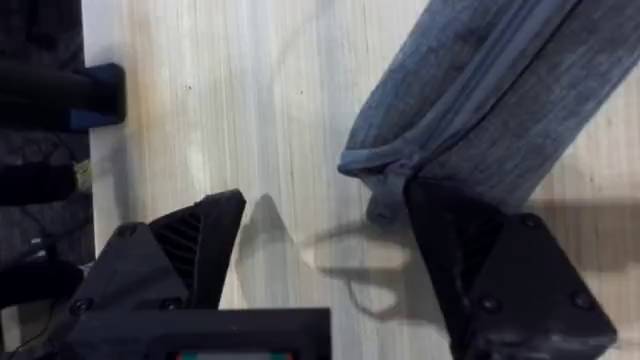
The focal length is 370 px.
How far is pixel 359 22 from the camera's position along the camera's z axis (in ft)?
0.686

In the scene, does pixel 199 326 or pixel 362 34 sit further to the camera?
pixel 362 34

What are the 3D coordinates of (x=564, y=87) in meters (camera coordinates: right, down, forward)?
(0.095, -0.035, 0.145)

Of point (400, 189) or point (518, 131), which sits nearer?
point (518, 131)

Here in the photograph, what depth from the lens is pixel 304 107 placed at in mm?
223

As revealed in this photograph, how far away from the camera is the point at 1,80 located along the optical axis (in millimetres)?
219

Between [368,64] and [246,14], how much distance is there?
0.090 m

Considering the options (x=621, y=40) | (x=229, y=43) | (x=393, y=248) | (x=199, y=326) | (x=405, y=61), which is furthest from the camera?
(x=229, y=43)

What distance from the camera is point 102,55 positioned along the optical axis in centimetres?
28.5

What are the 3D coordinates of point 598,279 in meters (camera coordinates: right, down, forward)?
(0.128, 0.049, 0.171)

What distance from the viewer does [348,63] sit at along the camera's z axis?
0.697 feet

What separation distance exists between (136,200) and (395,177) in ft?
0.654

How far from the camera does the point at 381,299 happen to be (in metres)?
0.209

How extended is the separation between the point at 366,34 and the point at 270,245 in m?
0.141

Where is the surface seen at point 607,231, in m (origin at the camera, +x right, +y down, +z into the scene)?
(0.131, 0.026, 0.169)

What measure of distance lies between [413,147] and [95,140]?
9.90 inches

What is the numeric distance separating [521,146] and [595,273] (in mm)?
75

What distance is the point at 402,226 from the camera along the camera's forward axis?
20.3 cm

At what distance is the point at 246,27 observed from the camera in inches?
9.31

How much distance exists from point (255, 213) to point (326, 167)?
0.058 metres

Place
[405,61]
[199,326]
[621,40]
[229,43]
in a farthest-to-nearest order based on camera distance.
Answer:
[229,43] → [405,61] → [621,40] → [199,326]

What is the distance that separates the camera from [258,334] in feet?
0.330
